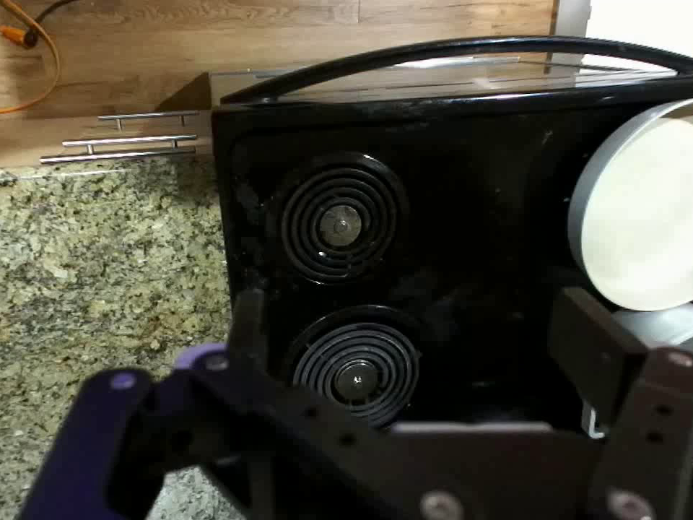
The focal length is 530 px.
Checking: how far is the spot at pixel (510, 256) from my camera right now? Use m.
0.787
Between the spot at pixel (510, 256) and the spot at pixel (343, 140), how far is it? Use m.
0.316
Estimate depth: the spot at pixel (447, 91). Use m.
0.698
